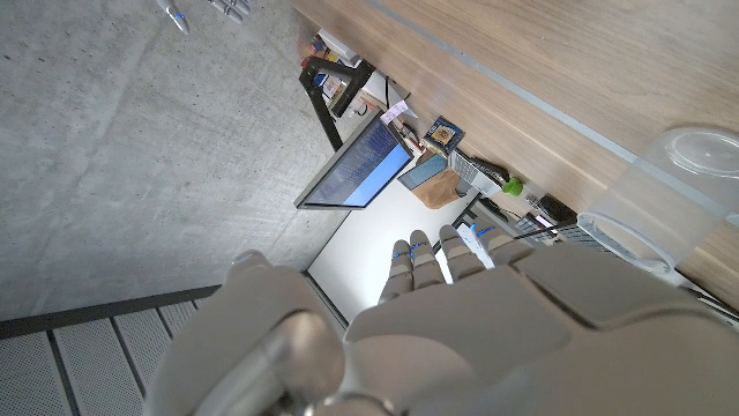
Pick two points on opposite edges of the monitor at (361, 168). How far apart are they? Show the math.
True span ≈ 36.0 cm
Opposite edges: (328, 208), (395, 130)
Span in pixels = √((395 − 328)² + (208 − 130)²) = 103 px
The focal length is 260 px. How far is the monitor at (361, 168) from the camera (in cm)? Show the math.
Depth = focal length × true span / span in pixels = 260 × 36.0 / 103 = 90.9 cm
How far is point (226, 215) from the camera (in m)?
1.521
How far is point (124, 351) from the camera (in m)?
1.206
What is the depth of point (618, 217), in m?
0.224
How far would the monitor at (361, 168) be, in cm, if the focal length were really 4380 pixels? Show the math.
Depth = focal length × true span / span in pixels = 4380 × 36.0 / 103 = 1530.9 cm
